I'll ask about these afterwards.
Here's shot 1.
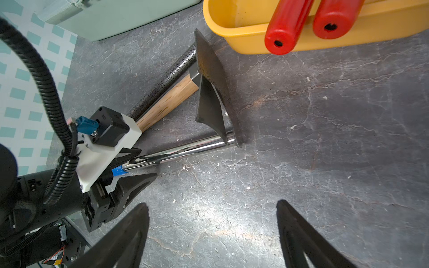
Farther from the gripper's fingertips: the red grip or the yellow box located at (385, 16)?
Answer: The yellow box.
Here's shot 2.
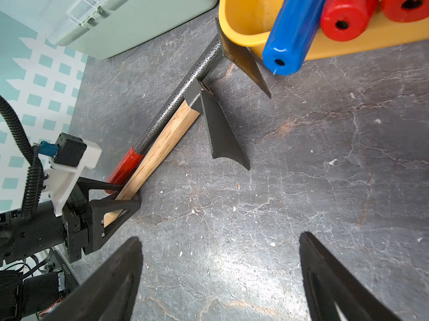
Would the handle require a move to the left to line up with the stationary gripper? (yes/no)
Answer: Yes.
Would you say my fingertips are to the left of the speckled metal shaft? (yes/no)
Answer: No.
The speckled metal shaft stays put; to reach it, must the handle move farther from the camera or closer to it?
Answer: Farther.
